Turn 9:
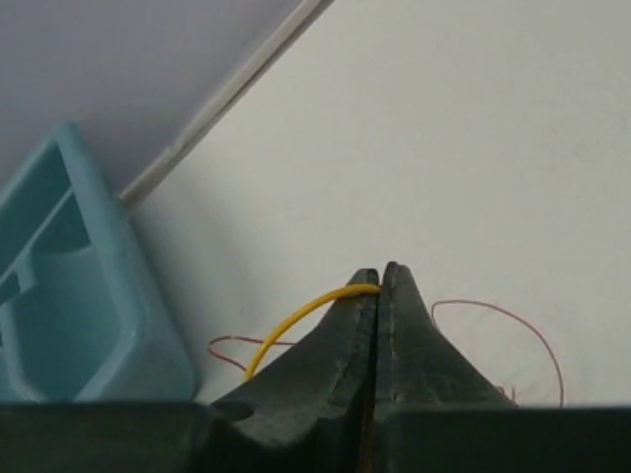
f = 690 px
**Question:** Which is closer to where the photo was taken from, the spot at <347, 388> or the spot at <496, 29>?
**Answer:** spot at <347, 388>

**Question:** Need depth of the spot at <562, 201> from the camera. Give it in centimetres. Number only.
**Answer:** 35.6

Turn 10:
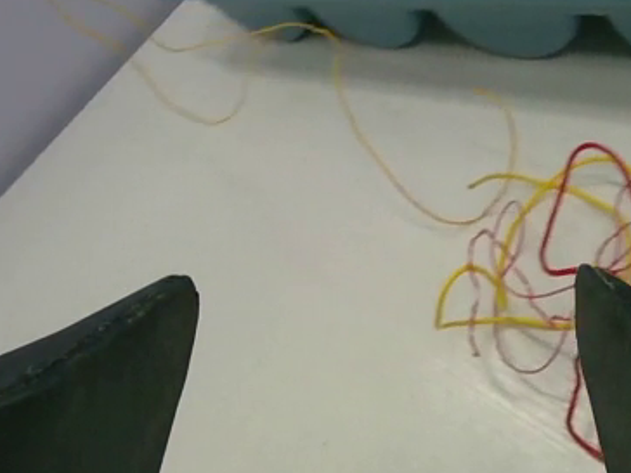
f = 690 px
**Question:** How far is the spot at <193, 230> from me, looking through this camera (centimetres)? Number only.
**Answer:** 53.0

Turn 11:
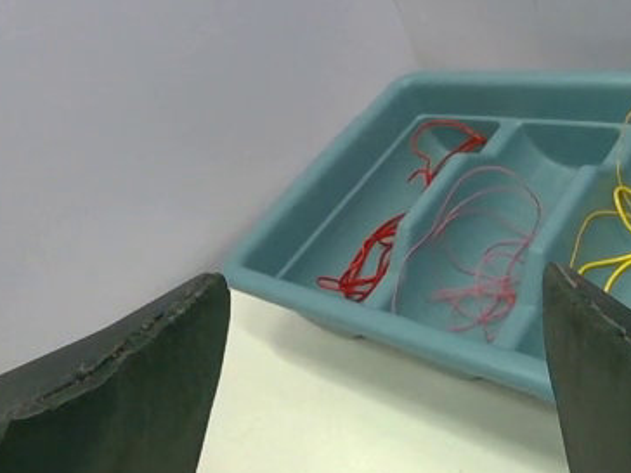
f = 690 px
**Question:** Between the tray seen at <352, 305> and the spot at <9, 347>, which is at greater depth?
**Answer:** spot at <9, 347>

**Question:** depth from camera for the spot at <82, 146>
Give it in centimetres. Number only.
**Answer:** 66.0

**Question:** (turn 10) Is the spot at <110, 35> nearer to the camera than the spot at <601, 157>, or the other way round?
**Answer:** spot at <601, 157>

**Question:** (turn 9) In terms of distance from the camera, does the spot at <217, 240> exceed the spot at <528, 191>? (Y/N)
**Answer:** Y

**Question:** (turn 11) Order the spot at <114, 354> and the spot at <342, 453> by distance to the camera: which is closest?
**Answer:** spot at <114, 354>

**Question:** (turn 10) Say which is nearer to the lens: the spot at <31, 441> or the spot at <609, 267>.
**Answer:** spot at <31, 441>

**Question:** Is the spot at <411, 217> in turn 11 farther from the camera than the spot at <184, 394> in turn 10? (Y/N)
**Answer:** Y

